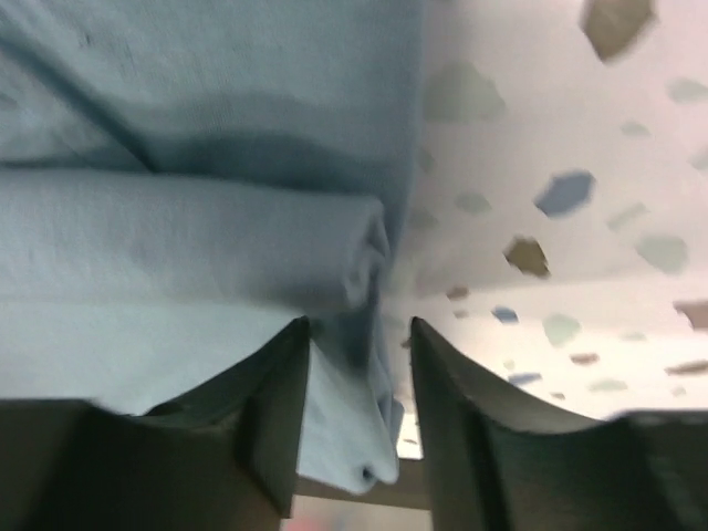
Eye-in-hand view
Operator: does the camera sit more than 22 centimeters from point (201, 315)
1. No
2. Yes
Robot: 1. No
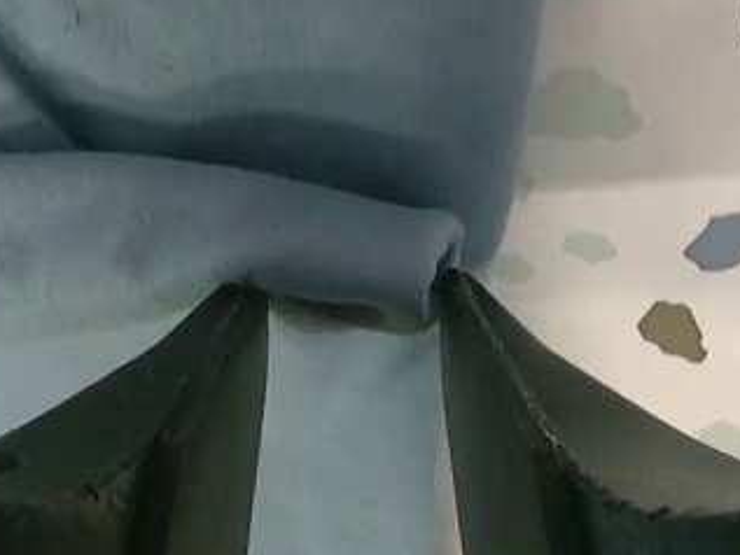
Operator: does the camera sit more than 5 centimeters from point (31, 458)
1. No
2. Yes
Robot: 2. Yes
